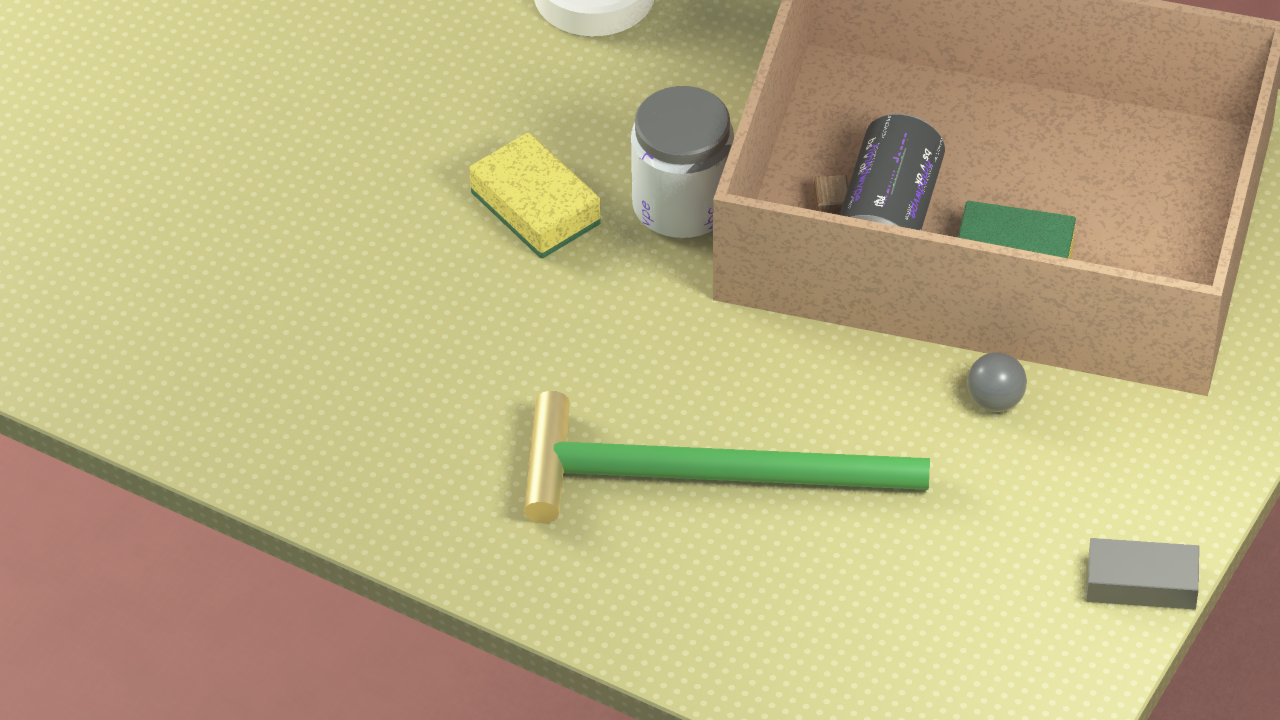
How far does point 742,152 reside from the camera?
3538 mm

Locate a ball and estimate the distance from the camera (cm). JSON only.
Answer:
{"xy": [996, 382], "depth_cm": 347.7}

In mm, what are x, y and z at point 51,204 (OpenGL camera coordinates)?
(-480, 127, -3662)

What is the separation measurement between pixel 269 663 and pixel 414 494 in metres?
1.066

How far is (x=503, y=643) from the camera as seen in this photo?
3381mm

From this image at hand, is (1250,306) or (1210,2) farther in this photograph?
(1210,2)

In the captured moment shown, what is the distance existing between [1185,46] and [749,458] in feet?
1.731

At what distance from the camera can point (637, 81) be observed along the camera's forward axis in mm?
3745

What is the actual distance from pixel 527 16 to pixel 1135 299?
0.633m

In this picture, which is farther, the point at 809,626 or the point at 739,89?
the point at 739,89

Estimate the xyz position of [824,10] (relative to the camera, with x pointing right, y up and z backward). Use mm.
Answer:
(153, 290, -3730)

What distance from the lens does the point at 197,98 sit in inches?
147.14

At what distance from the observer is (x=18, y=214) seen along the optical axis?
3.656m

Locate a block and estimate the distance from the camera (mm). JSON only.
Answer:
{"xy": [1143, 573], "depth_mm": 3377}

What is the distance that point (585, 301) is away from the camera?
3589 millimetres

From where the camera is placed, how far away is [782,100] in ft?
12.092

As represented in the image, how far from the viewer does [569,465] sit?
11.347 feet

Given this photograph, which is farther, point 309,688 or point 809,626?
point 309,688

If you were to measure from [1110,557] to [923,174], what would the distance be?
15.07 inches
